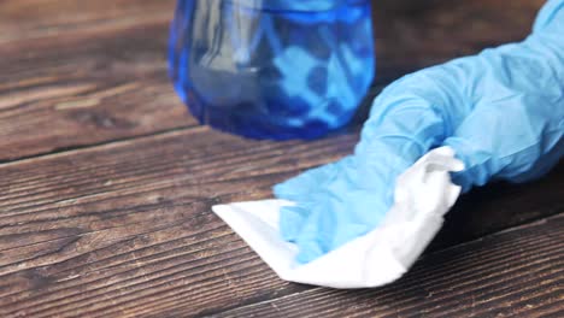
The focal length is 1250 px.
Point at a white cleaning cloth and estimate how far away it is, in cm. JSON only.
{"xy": [368, 248], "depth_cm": 81.4}
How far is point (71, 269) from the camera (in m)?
0.879
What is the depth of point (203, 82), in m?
1.050
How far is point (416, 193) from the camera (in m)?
0.822
